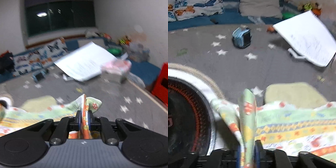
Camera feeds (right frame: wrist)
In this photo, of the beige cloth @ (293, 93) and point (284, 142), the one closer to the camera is point (284, 142).
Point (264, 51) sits 15 inches from the camera.
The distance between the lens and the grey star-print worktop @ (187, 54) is 13 inches.
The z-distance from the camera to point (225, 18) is 61 inches.
